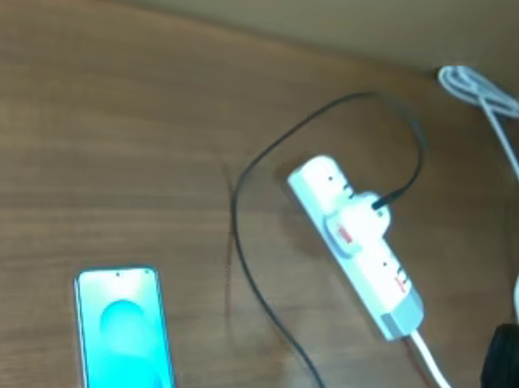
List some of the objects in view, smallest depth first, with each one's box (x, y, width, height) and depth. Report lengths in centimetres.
- white plug adapter: [325, 192, 66, 66], 56.3 cm
- white power strip: [288, 156, 136, 185], 58.5 cm

